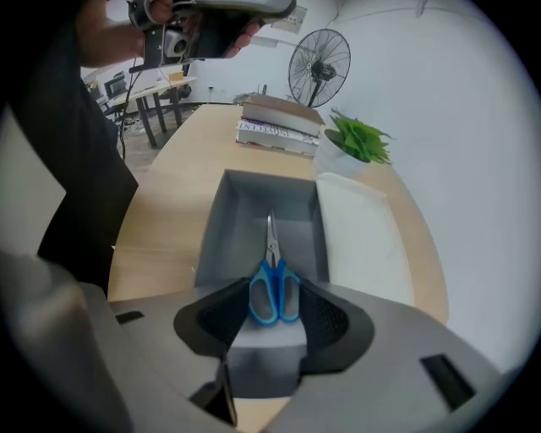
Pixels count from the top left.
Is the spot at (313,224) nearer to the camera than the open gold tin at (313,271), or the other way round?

I can't tell, because I don't see any open gold tin.

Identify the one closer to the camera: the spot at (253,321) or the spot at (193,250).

Of the spot at (253,321) and the spot at (193,250), the camera is closer to the spot at (253,321).

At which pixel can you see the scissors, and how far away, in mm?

(271,253), 170mm

